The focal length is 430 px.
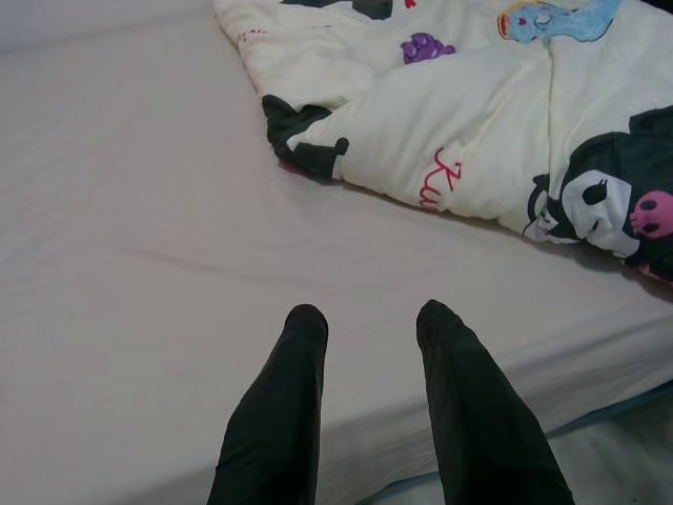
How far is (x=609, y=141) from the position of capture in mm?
370

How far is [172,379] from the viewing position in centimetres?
37.3

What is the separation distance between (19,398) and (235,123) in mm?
395

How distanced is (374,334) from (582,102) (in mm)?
290

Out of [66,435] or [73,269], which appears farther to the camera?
[73,269]

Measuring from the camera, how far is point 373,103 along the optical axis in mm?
445

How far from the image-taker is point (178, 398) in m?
0.363

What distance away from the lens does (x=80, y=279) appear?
44.4 centimetres

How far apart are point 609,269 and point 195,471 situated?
1.351 ft

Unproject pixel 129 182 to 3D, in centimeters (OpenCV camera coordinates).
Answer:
(-26.8, -8.7, 53.4)

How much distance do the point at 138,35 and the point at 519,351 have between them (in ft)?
2.786

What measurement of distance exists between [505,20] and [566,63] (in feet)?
0.814

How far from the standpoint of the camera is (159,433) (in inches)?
13.66

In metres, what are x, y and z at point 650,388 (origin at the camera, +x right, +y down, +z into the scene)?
(0.342, 0.153, 0.482)

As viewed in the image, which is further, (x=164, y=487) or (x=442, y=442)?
(x=164, y=487)

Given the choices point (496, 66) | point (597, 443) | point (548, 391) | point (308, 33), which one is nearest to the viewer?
point (548, 391)

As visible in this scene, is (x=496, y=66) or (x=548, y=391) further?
(x=496, y=66)

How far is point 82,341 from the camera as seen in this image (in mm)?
398

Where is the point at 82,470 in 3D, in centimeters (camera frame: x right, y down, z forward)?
(-20.5, 17.1, 33.3)

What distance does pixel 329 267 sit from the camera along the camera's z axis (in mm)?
434

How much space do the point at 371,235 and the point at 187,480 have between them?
276mm

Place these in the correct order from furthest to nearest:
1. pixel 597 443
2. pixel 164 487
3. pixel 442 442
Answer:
1. pixel 597 443
2. pixel 164 487
3. pixel 442 442

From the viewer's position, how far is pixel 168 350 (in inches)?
15.34
